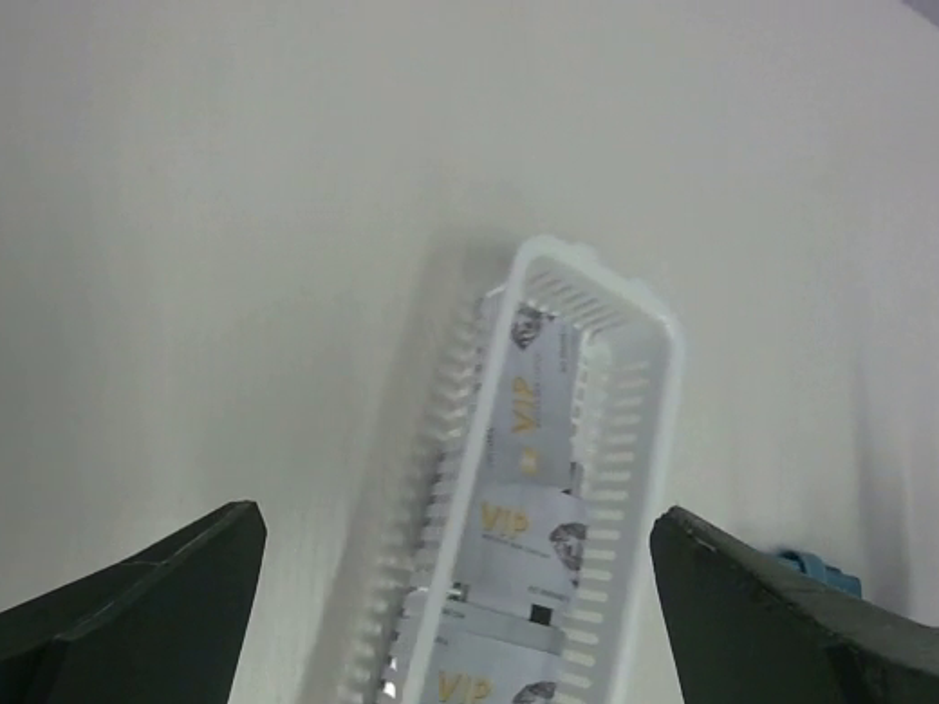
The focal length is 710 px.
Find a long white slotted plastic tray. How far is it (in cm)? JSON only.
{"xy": [632, 343], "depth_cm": 35.4}
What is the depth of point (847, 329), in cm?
49.1
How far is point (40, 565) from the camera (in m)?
0.23
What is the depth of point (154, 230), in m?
0.26
